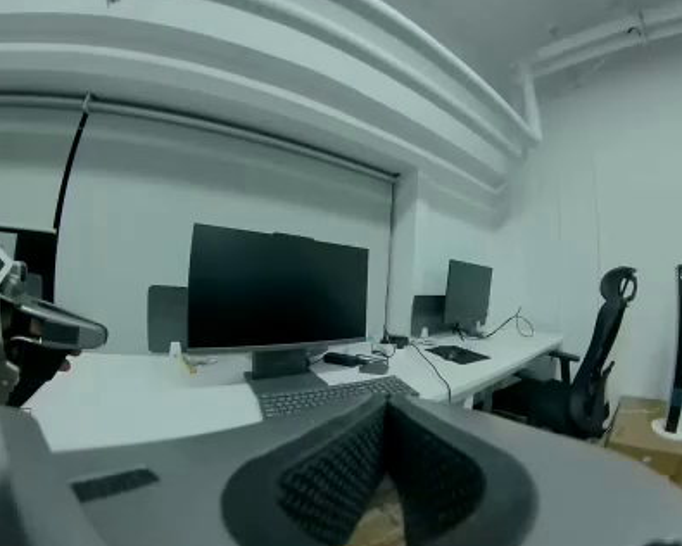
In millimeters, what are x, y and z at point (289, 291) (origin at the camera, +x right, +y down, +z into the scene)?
(-151, 52, 763)

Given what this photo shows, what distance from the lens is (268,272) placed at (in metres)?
0.73

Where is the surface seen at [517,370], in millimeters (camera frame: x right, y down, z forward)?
(807, 471, 1010)

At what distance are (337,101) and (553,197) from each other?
1.79 metres

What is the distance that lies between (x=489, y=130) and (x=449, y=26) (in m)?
1.15

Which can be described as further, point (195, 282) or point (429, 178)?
point (429, 178)

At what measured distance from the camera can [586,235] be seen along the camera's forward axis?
139.2 centimetres

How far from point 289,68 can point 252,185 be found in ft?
1.97

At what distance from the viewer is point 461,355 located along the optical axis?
1091 mm

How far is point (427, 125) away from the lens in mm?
1422

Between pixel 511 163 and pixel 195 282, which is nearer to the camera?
pixel 195 282

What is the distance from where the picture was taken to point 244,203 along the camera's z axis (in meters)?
1.29

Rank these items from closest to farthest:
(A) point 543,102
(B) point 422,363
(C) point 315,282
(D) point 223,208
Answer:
(C) point 315,282 → (B) point 422,363 → (D) point 223,208 → (A) point 543,102

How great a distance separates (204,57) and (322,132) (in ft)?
2.21

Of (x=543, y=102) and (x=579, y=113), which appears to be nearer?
(x=579, y=113)

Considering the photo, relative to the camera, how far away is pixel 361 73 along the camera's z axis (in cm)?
119.6

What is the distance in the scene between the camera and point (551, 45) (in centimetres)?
116.4

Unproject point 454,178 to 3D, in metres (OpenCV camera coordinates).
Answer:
(0.826, -0.703, 1.734)

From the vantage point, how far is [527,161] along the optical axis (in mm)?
1819

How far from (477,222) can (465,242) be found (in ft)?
0.86

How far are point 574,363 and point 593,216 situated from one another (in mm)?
1109

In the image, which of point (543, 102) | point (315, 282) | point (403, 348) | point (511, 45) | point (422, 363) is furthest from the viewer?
point (543, 102)

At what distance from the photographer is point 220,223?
4.065 ft
